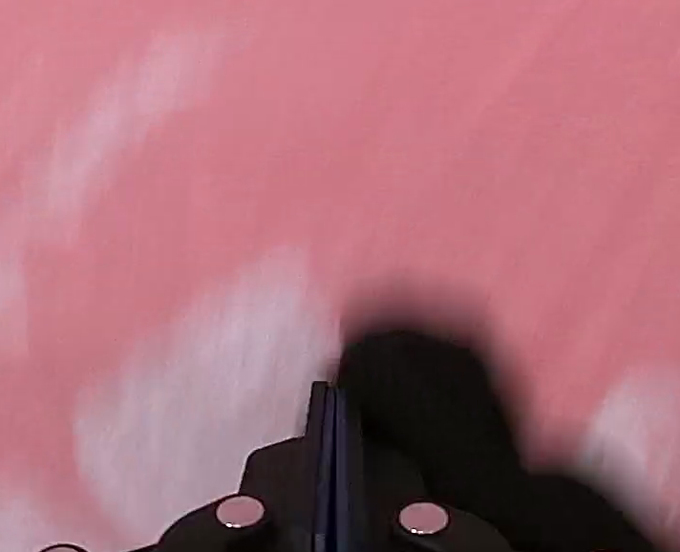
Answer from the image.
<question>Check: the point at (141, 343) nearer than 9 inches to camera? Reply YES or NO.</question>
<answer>YES.</answer>
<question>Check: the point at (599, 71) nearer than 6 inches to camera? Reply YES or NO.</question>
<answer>NO.</answer>
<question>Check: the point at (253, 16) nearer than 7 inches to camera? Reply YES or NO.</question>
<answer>NO.</answer>
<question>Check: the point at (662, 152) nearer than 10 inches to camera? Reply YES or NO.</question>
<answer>YES.</answer>
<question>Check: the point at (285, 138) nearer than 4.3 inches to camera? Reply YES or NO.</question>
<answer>NO.</answer>
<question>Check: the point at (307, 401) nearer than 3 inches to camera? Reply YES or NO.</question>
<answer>NO.</answer>
